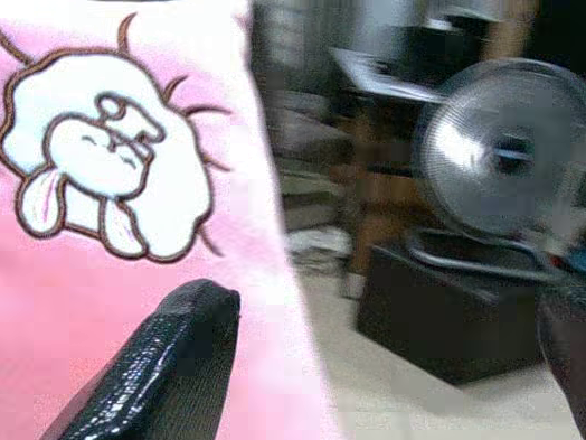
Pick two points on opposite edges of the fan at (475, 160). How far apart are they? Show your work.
Real size ≈ 40.7 cm
Edges: (414, 145), (576, 186)
Size in pixels = √((576 − 414)² + (186 − 145)²) = 167 px
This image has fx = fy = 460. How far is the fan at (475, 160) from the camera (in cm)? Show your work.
Depth = focal length × real size ÷ size in pixels = 460 × 40.7 ÷ 167 = 112.1 cm
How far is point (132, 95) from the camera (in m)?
0.171
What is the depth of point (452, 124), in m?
1.099
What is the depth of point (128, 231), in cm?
17.1
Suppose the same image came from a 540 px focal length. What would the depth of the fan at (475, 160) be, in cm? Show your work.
Depth = focal length × real size ÷ size in pixels = 540 × 40.7 ÷ 167 = 131.6 cm
